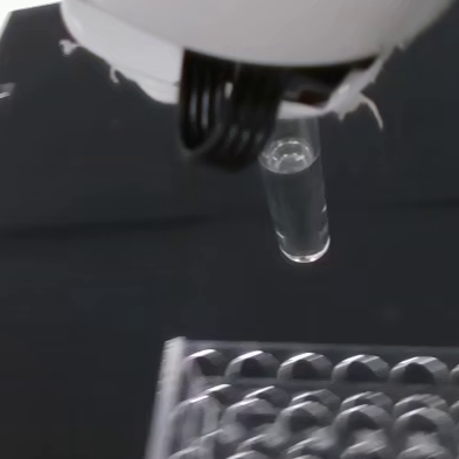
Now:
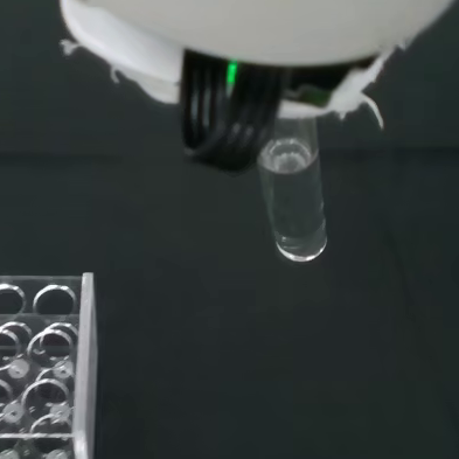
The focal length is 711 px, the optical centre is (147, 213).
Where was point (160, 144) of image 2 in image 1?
out of view
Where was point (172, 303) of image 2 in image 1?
out of view
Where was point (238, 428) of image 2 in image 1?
out of view
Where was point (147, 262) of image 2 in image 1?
out of view
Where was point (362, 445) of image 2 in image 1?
out of view
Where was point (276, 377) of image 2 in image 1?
out of view
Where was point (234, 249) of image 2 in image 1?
out of view
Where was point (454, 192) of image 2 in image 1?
out of view
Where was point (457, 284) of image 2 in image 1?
out of view
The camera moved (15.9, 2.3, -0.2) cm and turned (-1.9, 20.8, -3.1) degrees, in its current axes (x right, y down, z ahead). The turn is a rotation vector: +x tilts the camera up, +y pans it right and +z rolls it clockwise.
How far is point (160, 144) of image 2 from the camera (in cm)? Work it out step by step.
Match in image 1: out of view, so can't triangulate
Estimated depth ≈ 50.2 cm
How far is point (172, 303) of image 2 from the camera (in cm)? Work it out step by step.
Match in image 1: out of view, so can't triangulate
Estimated depth ≈ 41.7 cm
